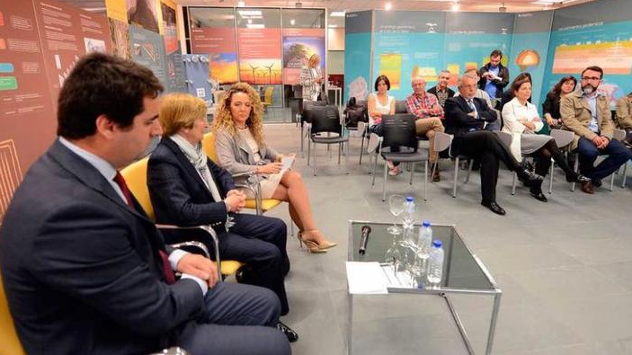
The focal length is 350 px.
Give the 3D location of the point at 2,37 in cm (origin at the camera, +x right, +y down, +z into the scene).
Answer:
(-238, -107, 266)

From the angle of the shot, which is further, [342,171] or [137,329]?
[342,171]

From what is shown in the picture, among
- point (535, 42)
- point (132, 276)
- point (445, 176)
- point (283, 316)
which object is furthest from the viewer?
point (535, 42)

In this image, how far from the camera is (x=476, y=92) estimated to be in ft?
14.4

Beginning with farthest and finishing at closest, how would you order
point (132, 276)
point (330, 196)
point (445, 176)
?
point (445, 176) → point (330, 196) → point (132, 276)

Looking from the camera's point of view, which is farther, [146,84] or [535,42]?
[535,42]

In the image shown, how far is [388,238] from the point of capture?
2.15 meters

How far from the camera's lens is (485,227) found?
3.18 metres

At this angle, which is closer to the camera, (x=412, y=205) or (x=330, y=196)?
(x=412, y=205)

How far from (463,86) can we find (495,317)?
3.26 metres

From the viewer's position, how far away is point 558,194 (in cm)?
400

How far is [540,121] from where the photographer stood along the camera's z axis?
3972mm

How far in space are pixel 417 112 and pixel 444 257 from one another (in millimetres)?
3090

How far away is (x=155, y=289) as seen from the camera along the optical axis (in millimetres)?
979

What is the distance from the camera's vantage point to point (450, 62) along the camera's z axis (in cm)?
724

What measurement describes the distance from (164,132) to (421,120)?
141 inches

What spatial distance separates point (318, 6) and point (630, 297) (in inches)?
352

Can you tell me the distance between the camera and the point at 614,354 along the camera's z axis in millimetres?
1793

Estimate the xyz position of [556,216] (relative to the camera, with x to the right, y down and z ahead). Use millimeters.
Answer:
(2334, 370, 3441)

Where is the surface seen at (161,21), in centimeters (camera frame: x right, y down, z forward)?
(-320, -324, 720)

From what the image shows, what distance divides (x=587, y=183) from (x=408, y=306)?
129 inches

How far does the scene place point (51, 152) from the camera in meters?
0.93

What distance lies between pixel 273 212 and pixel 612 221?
3205mm
